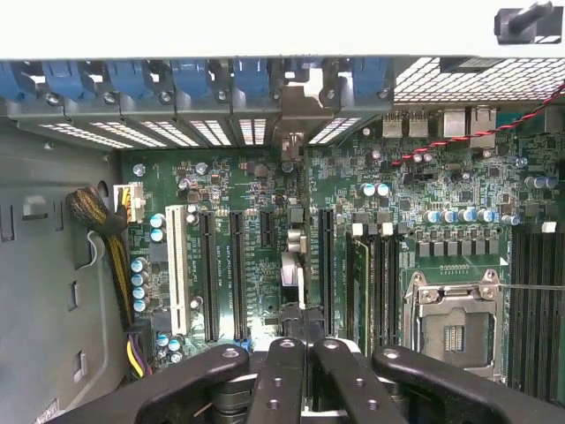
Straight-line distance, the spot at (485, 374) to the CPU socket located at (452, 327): 5 cm.
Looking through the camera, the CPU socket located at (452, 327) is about 25 cm away.
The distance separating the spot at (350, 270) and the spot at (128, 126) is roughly 17 cm.
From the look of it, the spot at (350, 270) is 24 cm from the camera.
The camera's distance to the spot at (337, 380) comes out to 9 cm.
